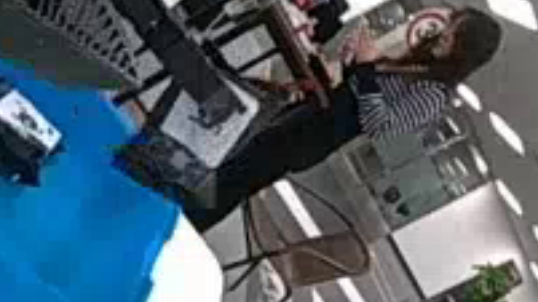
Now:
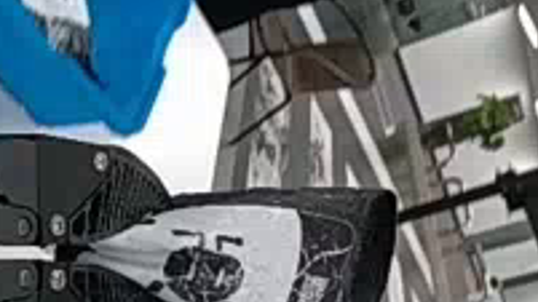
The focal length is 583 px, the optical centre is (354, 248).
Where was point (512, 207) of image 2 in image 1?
out of view
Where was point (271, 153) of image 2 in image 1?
out of view
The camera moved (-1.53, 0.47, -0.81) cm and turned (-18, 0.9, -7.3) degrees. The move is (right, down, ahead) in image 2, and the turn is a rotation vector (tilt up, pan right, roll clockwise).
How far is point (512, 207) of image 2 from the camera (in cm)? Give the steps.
Match in image 1: out of view, so can't triangulate
Depth: about 197.5 cm
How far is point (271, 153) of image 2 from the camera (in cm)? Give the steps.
Match in image 1: out of view, so can't triangulate
Depth: about 322.6 cm
